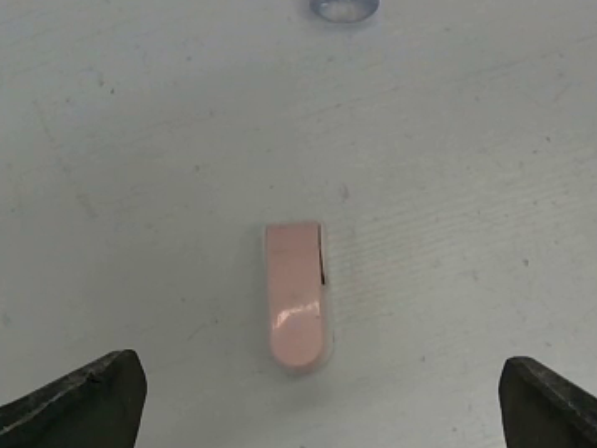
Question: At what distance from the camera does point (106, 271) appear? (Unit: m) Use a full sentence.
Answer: Relative to the camera, point (106, 271) sits at a depth of 0.311m.

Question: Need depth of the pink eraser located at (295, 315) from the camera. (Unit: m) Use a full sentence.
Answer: In this image, the depth of the pink eraser located at (295, 315) is roughly 0.261m.

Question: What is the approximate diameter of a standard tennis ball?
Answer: A standard tennis ball is approximately 6.7 centimetres in diameter.

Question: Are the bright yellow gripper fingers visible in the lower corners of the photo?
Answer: Gripper fingers are visible in the lower corners, but they are black rather than bright yellow.

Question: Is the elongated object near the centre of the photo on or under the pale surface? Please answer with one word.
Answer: On

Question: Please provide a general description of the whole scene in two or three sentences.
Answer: A small, elongated pink object with one rounded end appears near the centre of a pale, scuffed surface. Part of a clear, rounded object is visible at the top edge, and two gripper fingers enter from the lower corners.

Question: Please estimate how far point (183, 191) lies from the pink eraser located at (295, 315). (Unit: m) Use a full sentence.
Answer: Between point (183, 191) and the pink eraser located at (295, 315), the distance is 0.090m.

